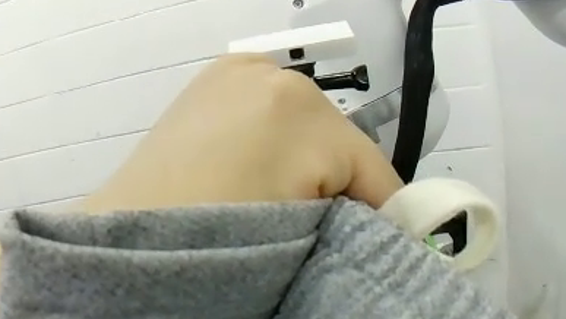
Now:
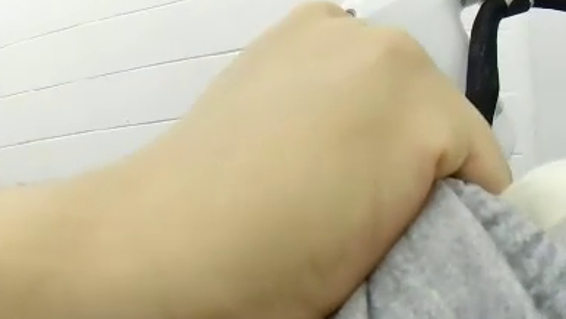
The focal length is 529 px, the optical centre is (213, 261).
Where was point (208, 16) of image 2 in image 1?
[173, 26]
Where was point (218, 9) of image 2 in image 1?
[183, 18]
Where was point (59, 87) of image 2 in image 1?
[27, 103]
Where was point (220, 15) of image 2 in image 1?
[184, 24]
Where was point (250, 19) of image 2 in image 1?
[215, 27]
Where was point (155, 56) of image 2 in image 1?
[122, 68]
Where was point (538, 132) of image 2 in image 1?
[506, 124]
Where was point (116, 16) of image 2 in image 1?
[81, 30]
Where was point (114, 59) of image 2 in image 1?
[82, 73]
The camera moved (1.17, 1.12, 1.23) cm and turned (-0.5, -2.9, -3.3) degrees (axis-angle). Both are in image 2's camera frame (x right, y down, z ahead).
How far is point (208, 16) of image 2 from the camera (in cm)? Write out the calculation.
Match in image 1: (173, 26)
Lens distortion: too large to triangulate
Estimated depth ≈ 159.0 cm
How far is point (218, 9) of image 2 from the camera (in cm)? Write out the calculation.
Match in image 1: (183, 18)
Lens distortion: too large to triangulate
Estimated depth ≈ 157.5 cm
